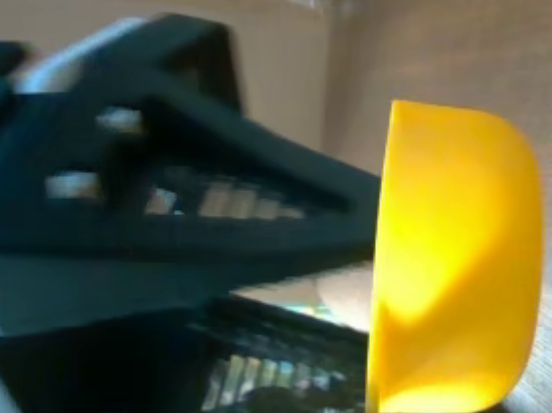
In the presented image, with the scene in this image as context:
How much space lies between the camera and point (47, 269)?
0.351 ft

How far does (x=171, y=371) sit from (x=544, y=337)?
0.735 feet

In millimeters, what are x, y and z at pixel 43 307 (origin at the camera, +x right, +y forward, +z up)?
(-36, 111, -16)

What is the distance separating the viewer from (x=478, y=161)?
10.1 cm

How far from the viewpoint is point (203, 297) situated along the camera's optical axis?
11.5 cm

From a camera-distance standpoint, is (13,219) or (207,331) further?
(207,331)

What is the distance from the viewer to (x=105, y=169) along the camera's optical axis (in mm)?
125

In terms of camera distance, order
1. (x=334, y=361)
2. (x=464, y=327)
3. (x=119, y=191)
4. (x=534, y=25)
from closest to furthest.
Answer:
(x=464, y=327) < (x=119, y=191) < (x=334, y=361) < (x=534, y=25)

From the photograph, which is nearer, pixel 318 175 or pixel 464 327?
pixel 464 327

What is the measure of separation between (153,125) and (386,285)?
66 millimetres

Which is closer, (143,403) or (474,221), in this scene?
(474,221)

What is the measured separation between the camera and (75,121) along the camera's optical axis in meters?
0.128

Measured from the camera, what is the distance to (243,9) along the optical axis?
2.844ft

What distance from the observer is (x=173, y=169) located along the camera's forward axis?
0.143 metres

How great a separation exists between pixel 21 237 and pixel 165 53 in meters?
0.064

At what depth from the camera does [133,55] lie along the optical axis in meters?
0.147

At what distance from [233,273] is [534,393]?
0.273 m

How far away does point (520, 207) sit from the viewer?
9.8 centimetres

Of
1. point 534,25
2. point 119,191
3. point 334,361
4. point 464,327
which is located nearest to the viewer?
point 464,327

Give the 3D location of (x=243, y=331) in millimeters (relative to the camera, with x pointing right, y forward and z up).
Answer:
(-8, 174, -33)

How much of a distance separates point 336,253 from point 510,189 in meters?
0.033

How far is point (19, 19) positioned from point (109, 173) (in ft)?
2.619

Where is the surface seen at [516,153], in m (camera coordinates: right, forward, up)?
(0.040, 0.103, 0.009)
